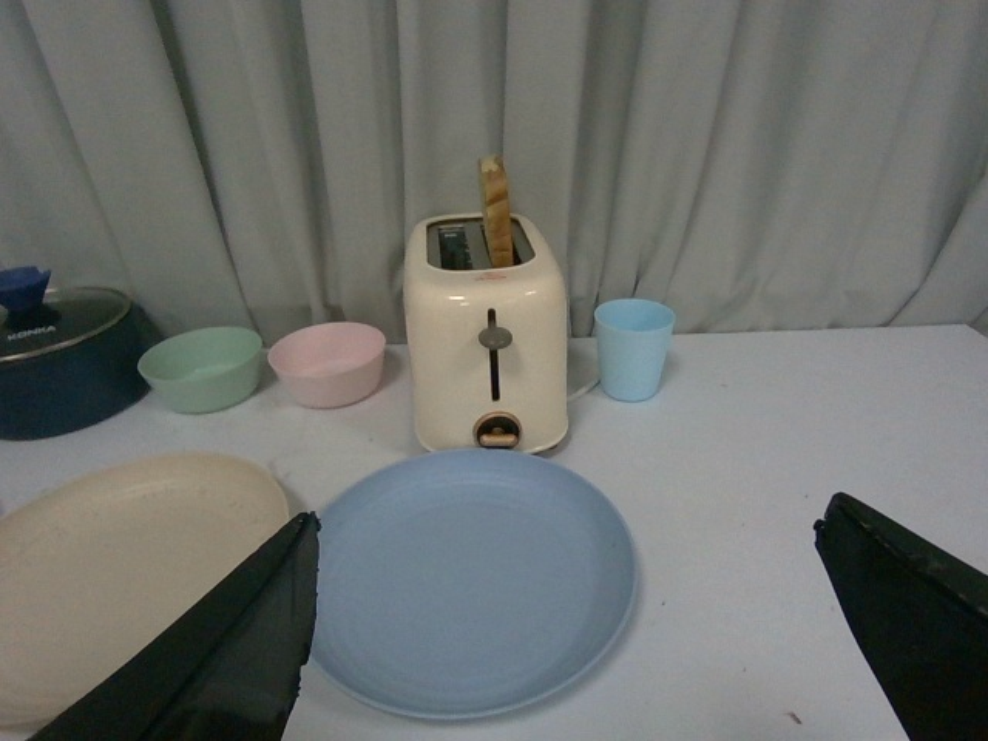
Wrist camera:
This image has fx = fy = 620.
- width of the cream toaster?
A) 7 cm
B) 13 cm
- B) 13 cm
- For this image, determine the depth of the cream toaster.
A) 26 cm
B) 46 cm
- B) 46 cm
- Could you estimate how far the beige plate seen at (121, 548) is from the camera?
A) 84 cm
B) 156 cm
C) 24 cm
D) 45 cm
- D) 45 cm
